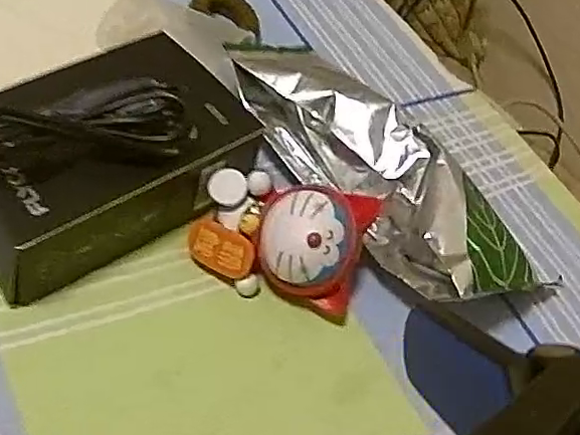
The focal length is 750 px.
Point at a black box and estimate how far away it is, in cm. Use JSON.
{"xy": [94, 169], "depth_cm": 30.3}
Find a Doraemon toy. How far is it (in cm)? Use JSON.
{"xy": [294, 238], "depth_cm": 29.5}
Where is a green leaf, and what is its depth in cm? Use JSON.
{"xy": [376, 164], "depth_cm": 34.1}
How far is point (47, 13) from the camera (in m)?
0.446
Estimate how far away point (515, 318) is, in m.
0.321
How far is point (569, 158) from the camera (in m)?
0.904
